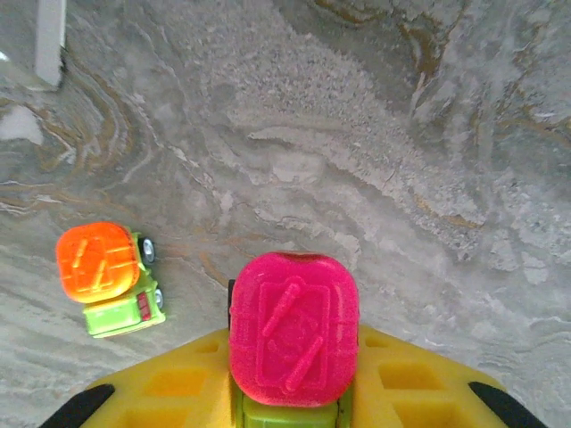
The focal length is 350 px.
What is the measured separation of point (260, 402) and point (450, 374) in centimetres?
3.6

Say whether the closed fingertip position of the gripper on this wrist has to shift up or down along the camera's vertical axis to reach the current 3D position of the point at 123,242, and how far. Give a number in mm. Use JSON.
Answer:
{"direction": "up", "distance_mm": 25}

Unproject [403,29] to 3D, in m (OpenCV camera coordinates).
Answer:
(0.058, -0.091, 0.170)

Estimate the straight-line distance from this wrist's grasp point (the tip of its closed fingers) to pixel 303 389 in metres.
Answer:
0.030

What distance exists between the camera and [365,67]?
0.556 feet

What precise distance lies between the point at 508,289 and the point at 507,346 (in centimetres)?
2.7

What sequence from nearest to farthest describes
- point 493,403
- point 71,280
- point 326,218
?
point 493,403, point 71,280, point 326,218

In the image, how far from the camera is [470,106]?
17.0 centimetres

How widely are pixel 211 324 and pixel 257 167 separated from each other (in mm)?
77

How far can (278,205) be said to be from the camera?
0.166 metres

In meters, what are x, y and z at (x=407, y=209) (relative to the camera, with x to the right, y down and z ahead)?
(0.058, -0.002, 0.167)

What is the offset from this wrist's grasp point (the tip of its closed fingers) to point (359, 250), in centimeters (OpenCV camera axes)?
(3.3, -1.8, 7.3)

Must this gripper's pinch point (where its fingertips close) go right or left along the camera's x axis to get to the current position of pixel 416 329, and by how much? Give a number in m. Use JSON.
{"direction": "right", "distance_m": 0.061}

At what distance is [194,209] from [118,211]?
0.119 ft

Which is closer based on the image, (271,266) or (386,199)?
(271,266)

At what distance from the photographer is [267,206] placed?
166 mm

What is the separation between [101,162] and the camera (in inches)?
6.49

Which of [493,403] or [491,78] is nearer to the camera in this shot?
[493,403]

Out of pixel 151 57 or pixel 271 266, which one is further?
pixel 151 57

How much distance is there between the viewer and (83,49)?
16.7cm

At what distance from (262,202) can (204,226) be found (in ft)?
0.097

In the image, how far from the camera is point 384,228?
6.56 inches

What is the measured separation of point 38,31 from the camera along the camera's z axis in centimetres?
16.5

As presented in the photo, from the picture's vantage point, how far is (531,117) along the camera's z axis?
170mm

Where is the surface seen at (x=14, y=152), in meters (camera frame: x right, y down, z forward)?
(-0.130, -0.029, 0.164)

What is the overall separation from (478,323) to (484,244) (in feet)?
0.124

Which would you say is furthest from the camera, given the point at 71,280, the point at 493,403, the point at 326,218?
the point at 326,218
